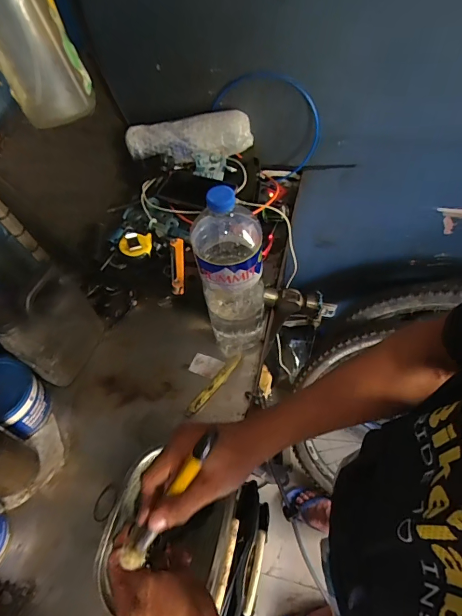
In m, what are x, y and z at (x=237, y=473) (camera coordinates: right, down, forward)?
(0.007, 0.166, 0.382)

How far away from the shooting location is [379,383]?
0.402m

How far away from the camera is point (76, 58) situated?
30.2 cm

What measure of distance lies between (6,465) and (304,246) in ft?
2.773

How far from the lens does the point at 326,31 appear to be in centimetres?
55.9

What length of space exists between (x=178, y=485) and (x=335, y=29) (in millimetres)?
624

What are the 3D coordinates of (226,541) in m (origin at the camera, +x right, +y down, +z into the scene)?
(-0.007, 0.355, 0.581)

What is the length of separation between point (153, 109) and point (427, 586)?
92.9cm

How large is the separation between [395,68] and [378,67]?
1.19 inches

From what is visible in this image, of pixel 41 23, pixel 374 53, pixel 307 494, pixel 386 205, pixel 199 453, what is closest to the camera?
pixel 41 23

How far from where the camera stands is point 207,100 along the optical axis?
78.6cm

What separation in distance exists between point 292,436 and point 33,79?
399 millimetres

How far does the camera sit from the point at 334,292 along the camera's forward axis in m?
1.213

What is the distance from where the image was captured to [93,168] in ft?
2.386

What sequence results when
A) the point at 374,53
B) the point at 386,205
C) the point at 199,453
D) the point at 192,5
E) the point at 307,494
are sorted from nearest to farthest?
the point at 199,453, the point at 374,53, the point at 192,5, the point at 386,205, the point at 307,494

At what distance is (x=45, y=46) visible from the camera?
0.284 m

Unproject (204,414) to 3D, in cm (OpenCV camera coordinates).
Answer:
(-4.1, 16.5, 58.8)

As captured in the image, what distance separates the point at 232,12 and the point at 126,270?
0.472 m

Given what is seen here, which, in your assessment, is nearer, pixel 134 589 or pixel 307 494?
pixel 134 589

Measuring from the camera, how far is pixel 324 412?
0.405 metres

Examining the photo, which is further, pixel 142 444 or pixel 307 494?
pixel 307 494

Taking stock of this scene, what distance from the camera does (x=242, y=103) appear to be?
0.765 m

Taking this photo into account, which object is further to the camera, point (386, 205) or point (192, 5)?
point (386, 205)
